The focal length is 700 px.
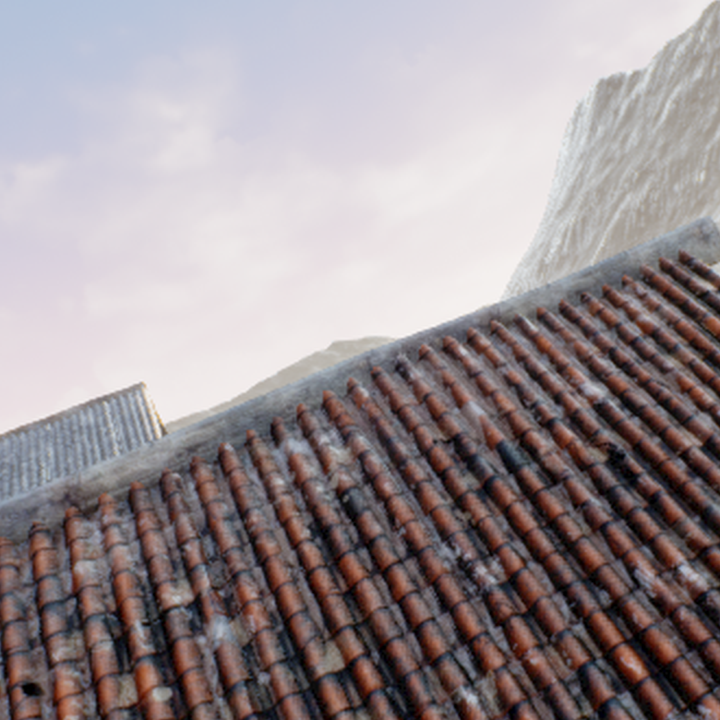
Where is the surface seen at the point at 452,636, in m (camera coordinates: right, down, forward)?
(0.51, 1.50, 3.68)

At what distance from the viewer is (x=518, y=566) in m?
3.87

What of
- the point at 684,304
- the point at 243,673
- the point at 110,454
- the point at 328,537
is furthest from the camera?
the point at 110,454

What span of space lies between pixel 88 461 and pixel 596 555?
13451 millimetres

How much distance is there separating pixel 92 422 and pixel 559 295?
535 inches

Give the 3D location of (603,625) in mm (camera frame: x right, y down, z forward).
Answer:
(1300, 1417, 3566)

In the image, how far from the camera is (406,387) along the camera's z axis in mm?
4987

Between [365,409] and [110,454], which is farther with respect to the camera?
[110,454]

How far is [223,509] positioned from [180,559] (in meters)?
0.39

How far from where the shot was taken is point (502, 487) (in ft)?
13.9

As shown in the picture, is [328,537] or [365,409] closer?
[328,537]

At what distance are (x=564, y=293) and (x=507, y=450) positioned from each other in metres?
1.69

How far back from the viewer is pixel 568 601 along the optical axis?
12.2 feet

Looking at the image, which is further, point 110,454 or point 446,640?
point 110,454

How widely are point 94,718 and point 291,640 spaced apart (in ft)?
3.41

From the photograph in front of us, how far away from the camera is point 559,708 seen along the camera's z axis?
3.31 metres

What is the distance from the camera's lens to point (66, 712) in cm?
362

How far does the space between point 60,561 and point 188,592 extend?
0.87m

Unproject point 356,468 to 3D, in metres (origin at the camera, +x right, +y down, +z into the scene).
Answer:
(0.00, 0.72, 4.54)

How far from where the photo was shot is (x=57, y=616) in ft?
13.2

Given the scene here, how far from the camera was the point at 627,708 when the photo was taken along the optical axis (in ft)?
10.8

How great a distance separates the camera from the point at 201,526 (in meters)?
4.38

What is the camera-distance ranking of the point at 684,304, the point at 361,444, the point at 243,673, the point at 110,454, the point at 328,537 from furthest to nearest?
the point at 110,454, the point at 684,304, the point at 361,444, the point at 328,537, the point at 243,673
